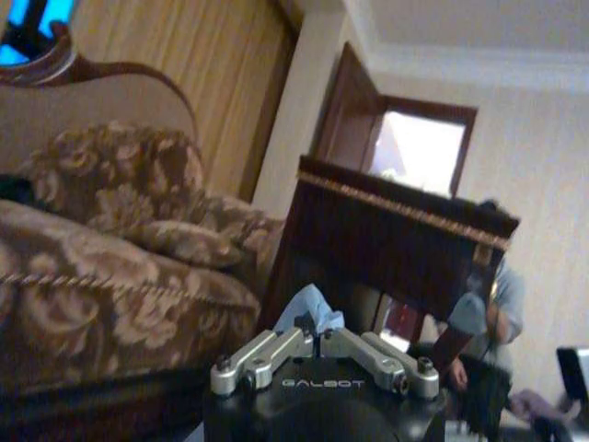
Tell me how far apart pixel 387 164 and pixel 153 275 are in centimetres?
280.1

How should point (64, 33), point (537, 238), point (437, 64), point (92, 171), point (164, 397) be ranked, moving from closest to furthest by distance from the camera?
point (164, 397)
point (92, 171)
point (64, 33)
point (537, 238)
point (437, 64)

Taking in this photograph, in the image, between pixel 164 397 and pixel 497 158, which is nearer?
pixel 164 397

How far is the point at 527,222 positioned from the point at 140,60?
3.276 meters

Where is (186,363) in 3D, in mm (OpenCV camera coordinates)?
(-343, 321, 923)

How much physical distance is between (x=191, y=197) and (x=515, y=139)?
2.801 m

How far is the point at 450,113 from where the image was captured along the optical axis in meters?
2.963

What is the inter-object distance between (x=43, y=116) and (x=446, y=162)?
3073 millimetres

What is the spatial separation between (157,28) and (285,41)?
5.327 feet

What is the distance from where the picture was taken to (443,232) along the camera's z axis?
0.583 meters

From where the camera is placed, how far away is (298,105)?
285.9cm

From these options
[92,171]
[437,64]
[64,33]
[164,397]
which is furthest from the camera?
[437,64]

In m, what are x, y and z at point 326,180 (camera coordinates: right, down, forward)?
(0.069, -0.079, 0.717)

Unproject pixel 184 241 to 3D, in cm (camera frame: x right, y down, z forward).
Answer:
(-43.9, 4.9, 116.5)

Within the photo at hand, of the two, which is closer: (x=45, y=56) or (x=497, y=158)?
(x=45, y=56)

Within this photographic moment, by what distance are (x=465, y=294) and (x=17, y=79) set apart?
1714 millimetres

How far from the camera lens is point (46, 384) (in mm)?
613

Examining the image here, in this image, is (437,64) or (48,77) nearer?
(48,77)

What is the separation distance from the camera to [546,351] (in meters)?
2.343

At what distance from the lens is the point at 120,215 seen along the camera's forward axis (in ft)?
4.266

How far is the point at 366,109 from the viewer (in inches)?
123.53

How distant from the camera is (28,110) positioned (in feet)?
4.098

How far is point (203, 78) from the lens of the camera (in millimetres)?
2695
